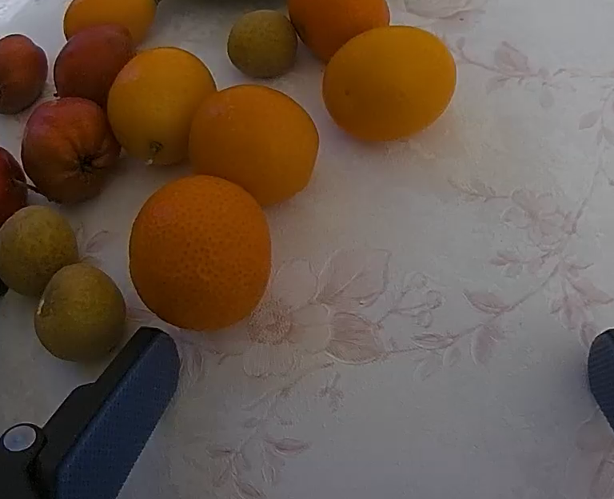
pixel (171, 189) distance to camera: 11 cm
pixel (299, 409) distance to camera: 11 cm
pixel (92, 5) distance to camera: 16 cm
